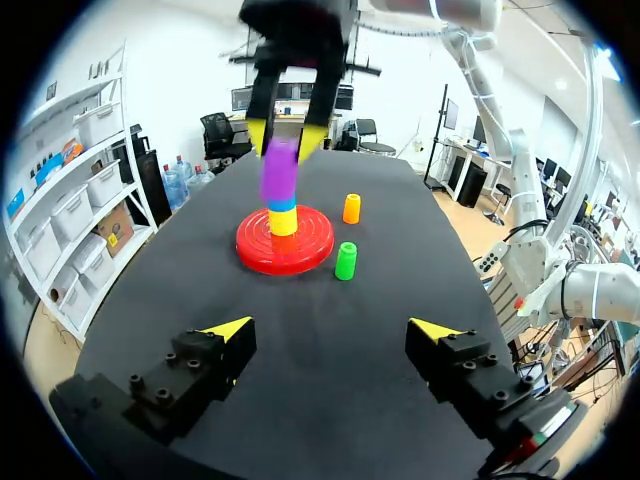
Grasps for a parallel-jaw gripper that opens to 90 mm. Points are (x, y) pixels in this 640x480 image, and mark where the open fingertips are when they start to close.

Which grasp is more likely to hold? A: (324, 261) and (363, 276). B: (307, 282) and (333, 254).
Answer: A

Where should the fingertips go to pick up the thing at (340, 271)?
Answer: [[330, 261], [360, 267]]

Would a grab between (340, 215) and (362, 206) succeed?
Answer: Yes

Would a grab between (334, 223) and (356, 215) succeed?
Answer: No

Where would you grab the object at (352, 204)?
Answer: [[339, 209], [364, 213]]

